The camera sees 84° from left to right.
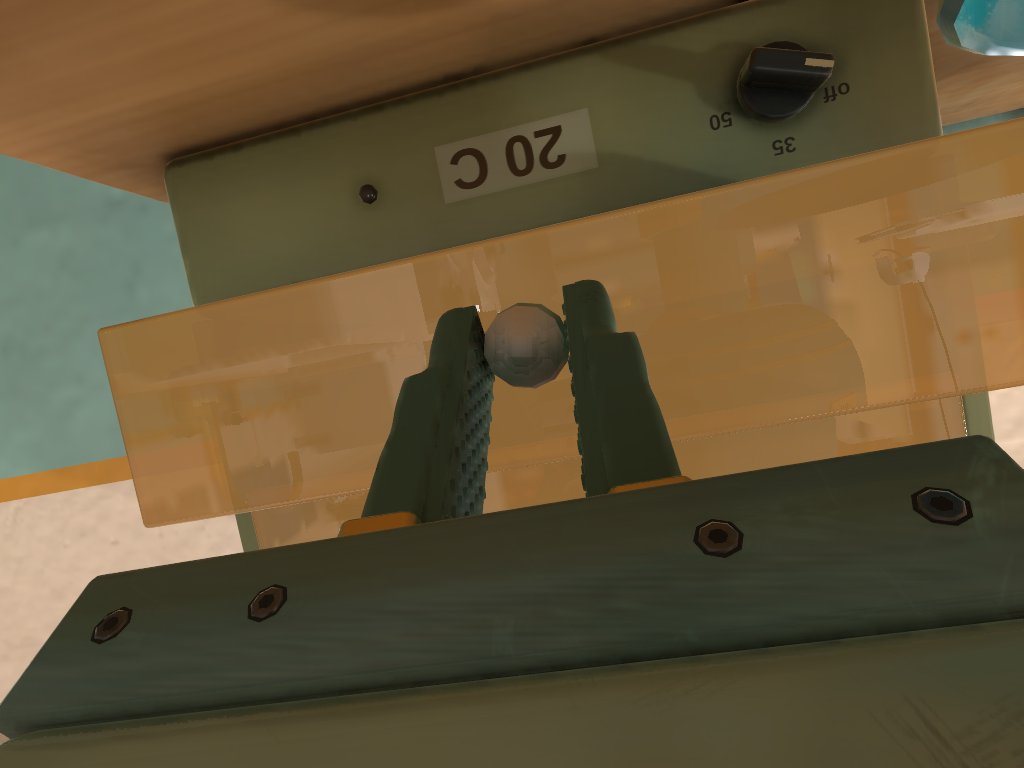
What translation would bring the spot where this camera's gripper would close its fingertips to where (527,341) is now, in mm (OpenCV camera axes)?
(0, 5, -18)

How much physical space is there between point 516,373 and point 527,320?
13mm

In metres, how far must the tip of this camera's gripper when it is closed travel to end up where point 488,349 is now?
0.018

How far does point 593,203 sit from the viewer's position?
215 millimetres

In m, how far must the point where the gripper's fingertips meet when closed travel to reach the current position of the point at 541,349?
0.020

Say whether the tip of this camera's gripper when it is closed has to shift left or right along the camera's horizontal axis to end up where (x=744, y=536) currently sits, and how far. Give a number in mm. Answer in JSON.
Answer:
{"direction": "right", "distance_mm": 19}

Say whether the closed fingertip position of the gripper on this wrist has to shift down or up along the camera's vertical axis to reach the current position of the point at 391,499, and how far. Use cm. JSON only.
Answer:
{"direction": "down", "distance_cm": 3.4}

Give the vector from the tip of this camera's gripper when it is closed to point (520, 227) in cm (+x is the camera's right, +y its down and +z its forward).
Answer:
(-0.1, -4.5, 6.8)

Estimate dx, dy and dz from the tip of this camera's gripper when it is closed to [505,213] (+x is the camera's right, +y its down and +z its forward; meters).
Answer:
(-0.006, -0.051, 0.068)

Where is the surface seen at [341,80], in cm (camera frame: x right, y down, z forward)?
(-6.2, -11.0, 20.7)

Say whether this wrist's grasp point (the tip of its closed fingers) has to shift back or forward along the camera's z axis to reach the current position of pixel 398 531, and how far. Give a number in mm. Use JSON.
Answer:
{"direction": "back", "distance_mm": 82}

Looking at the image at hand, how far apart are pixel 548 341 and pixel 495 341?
1.3 cm

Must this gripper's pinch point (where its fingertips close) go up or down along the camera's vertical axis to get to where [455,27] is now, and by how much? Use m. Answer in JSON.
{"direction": "up", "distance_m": 0.102}

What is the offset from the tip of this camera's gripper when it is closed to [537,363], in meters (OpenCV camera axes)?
(0.002, 0.010, -0.017)

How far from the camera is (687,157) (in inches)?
8.24

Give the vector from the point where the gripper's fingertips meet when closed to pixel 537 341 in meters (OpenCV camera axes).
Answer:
(0.002, 0.005, -0.018)

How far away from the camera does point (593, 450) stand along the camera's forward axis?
0.302ft

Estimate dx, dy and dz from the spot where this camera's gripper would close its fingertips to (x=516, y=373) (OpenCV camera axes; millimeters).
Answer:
(-3, 13, -16)

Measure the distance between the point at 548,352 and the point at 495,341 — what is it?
0.013 metres

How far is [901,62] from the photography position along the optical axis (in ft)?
0.646
